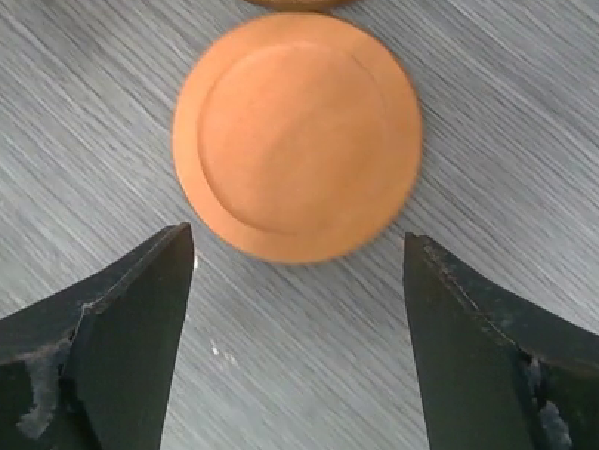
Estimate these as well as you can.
Question: Camera-to-spot at pixel [305, 336] range, in centimetres? Answer in a sentence.
Answer: Looking through the camera, the spot at pixel [305, 336] is about 21.4 cm away.

Question: is the light orange-brown coaster near [299, 135] more distant from the lens than the spot at pixel [89, 373]
Answer: Yes.

Question: What is the direct line distance between the light orange-brown coaster near [299, 135] and the spot at pixel [524, 3], in centimetres? Answer in a sentence.
Answer: The straight-line distance between the light orange-brown coaster near [299, 135] and the spot at pixel [524, 3] is 8.9 cm.

Question: How far away does the spot at pixel [485, 218] sit from the point where this was shot, in centimetres? Answer in a sentence.
Answer: From the viewpoint of this photo, the spot at pixel [485, 218] is 19.9 cm away.

Question: What's the camera depth reading for the spot at pixel [545, 395], in centimetres? Answer in a sentence.
Answer: The estimated depth of the spot at pixel [545, 395] from the camera is 6.3 cm.

